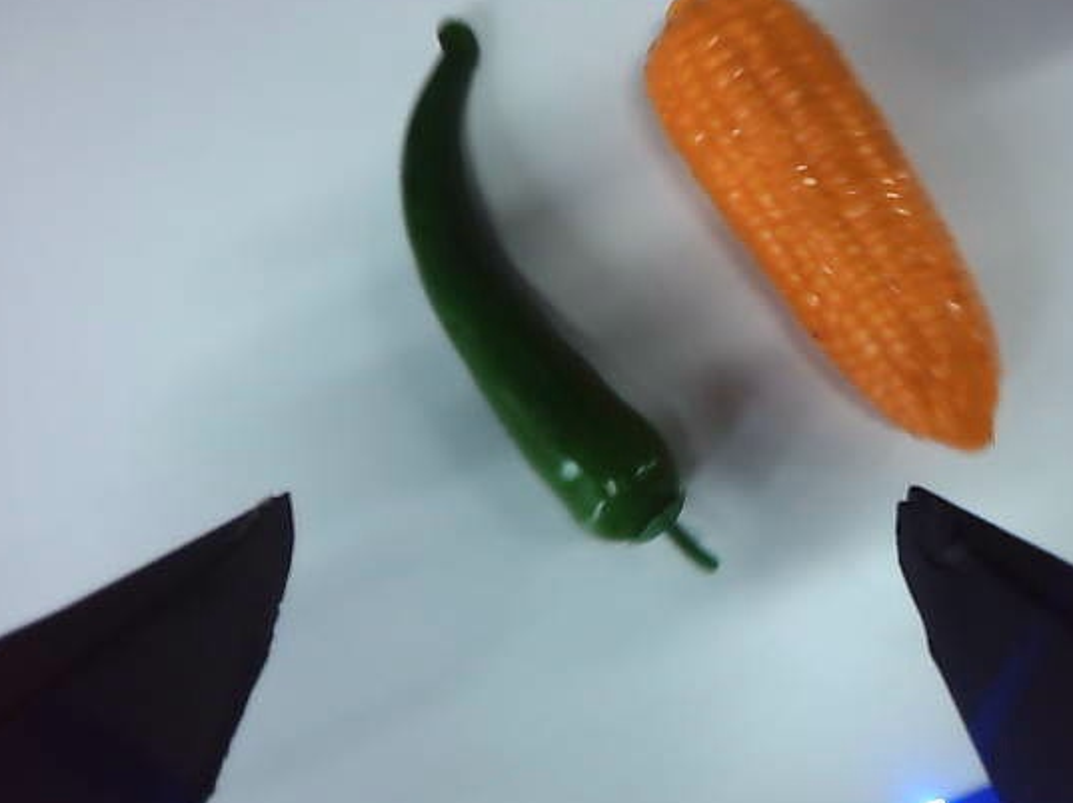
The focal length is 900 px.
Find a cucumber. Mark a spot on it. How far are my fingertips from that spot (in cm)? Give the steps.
Where the fingertips would meet: pixel (598, 522), depth ≈ 13.3 cm
Cucumber: pixel (524, 338), depth ≈ 23.6 cm
Forward = object depth - fingertip depth = 23.6 - 13.3 = 10.3 cm
Right of the fingertips ≈ -1.9 cm
Down from the fingertips ≈ -2.7 cm
Straight-line distance = √(forward² + right² + down²) = √(10.3² + (-1.9)² + (-2.7)²) = 10.8 cm
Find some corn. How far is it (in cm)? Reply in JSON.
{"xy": [824, 216], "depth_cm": 21.6}
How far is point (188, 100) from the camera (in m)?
0.31
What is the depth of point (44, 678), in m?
0.08
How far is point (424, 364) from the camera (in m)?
0.29
